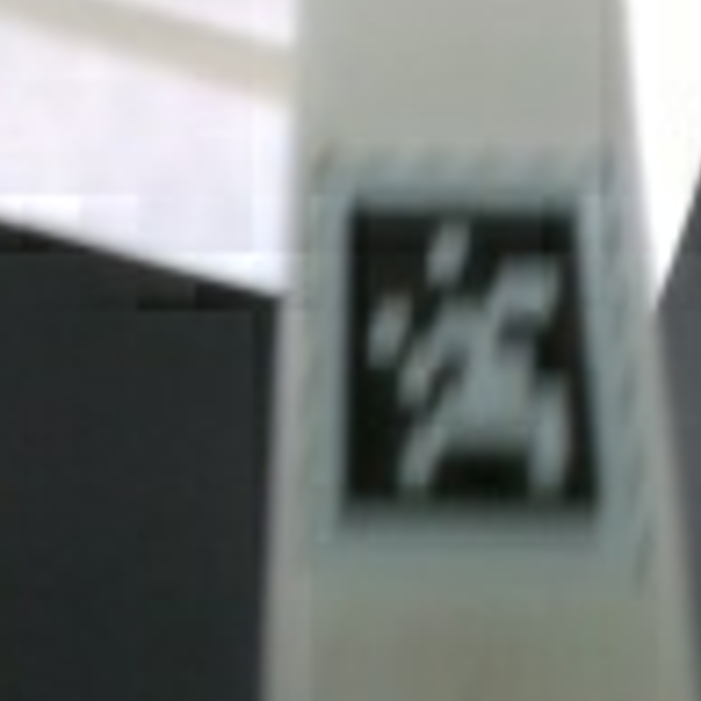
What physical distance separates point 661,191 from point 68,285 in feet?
0.360

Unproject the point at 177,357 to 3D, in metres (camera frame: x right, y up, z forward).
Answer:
(-0.034, -0.001, 0.226)

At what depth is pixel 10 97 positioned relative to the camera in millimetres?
173

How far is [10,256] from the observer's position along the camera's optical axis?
0.215 meters

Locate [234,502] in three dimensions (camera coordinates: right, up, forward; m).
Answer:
(-0.024, -0.018, 0.240)

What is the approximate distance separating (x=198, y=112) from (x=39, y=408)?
7.2 cm

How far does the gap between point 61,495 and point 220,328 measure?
43mm

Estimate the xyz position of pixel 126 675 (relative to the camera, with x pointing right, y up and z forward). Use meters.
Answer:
(-0.051, -0.042, 0.261)

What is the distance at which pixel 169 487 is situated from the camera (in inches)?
9.41

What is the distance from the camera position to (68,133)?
0.576 feet

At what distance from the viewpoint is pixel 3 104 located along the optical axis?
6.83 inches

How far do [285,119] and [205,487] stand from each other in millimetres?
76

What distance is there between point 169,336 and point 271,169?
5.2 cm

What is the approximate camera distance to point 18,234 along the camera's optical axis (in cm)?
21.4

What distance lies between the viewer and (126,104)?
0.174 m

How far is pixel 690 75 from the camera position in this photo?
0.559 ft

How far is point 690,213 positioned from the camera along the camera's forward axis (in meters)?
0.215
